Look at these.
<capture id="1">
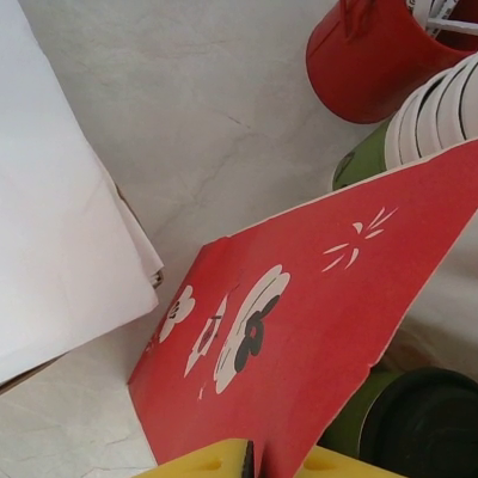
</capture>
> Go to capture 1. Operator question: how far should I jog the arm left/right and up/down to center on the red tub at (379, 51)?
2.9 inches right; 3.0 inches up
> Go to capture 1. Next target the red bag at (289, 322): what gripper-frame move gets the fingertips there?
0.3 inches right; 0.4 inches up; 1.5 inches forward
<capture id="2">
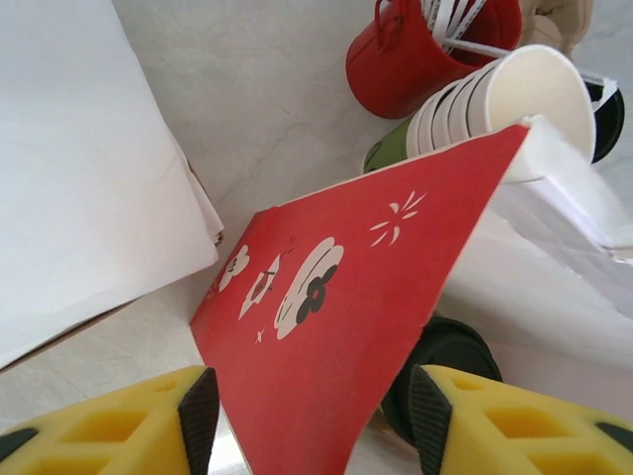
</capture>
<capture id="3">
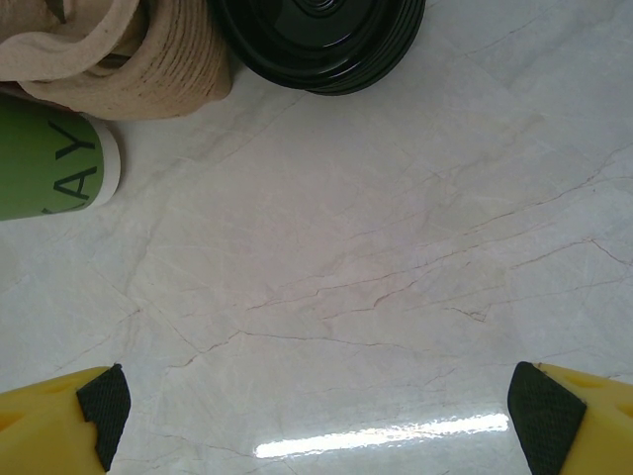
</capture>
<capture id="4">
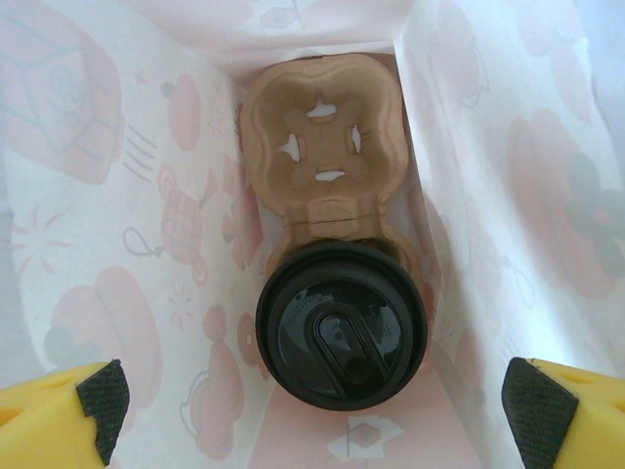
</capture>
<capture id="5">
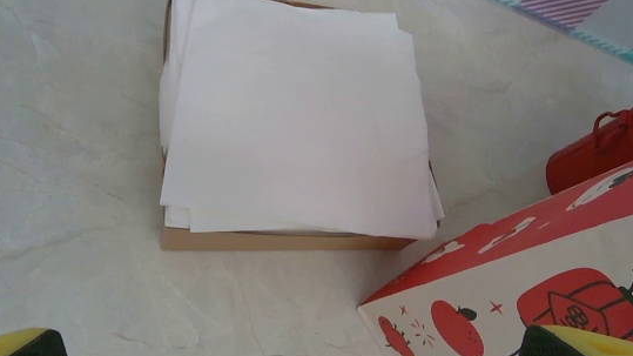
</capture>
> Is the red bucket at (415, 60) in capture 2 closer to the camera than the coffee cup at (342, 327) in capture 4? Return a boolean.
false
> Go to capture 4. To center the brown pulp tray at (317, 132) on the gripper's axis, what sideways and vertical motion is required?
0.2 inches right; 0.6 inches up
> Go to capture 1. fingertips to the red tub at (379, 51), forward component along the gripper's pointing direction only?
roughly 10.1 inches
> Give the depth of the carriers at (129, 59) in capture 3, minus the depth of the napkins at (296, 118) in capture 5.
-7.4 inches
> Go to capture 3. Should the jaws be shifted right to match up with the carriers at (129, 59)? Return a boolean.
false
